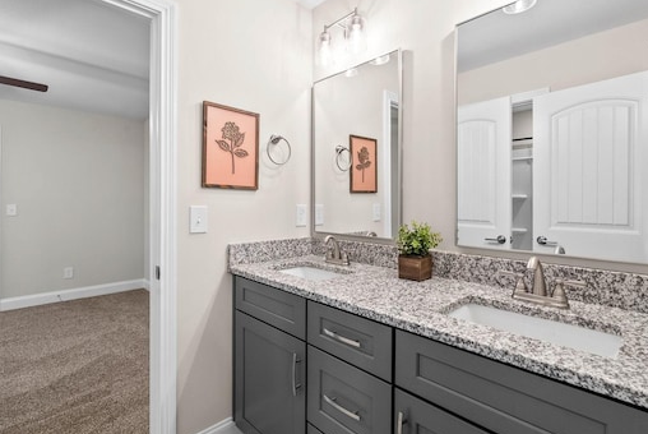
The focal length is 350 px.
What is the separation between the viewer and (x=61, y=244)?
14.0 ft

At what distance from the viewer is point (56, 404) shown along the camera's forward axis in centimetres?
215

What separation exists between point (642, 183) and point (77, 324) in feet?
14.2

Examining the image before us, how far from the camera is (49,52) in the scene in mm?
2649

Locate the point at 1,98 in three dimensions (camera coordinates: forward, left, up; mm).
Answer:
(3777, 3524, 1299)

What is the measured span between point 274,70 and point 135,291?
13.2ft

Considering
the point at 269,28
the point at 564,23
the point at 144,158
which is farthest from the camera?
the point at 144,158

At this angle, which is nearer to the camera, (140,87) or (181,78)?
(181,78)

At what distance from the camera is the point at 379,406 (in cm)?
109

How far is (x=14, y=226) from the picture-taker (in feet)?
13.0

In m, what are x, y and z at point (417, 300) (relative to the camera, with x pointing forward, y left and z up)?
(1.20, -0.32, -0.28)

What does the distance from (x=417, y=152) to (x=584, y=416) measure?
1.18m

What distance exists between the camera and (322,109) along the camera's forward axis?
208 centimetres

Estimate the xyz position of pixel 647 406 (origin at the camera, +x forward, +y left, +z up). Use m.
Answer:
(0.64, -0.58, -0.34)

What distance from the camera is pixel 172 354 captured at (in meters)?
1.60

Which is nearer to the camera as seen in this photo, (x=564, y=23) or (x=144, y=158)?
(x=564, y=23)

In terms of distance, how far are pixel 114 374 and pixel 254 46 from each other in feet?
7.84

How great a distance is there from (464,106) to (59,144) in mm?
4678

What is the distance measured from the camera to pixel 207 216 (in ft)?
5.57

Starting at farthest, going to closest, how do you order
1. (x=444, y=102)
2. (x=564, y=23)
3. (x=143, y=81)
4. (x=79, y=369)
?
(x=143, y=81)
(x=79, y=369)
(x=444, y=102)
(x=564, y=23)

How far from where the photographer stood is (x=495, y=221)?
1402 mm

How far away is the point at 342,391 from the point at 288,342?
0.31m
